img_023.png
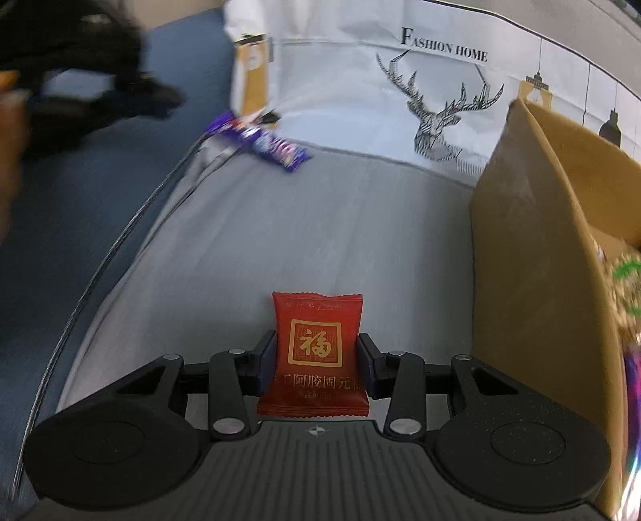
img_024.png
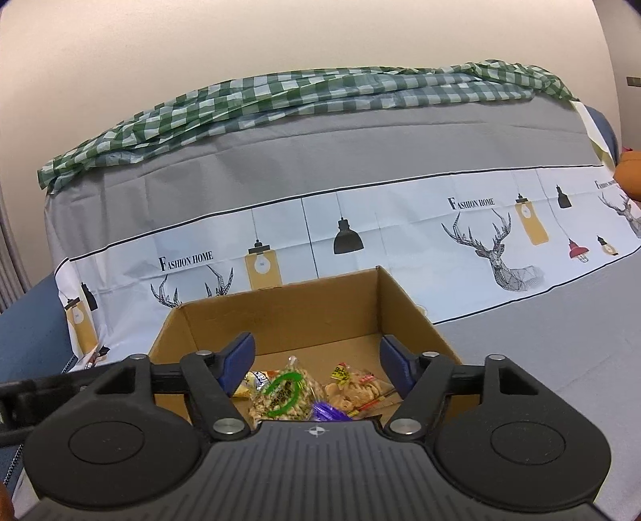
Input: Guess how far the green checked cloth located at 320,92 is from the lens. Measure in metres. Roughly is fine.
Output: 0.55 metres
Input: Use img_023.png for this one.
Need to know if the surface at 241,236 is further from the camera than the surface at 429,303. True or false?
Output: True
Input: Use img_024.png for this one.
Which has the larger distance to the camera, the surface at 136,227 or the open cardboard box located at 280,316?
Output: The surface at 136,227
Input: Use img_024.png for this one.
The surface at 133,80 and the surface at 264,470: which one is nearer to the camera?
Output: The surface at 264,470
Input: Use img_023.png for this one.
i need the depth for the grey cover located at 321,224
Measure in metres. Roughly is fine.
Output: 0.26 metres
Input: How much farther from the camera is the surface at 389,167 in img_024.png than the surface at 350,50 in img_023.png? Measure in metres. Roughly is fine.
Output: 0.23 metres
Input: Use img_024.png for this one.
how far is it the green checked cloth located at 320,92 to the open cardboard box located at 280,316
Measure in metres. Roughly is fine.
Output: 0.46 metres
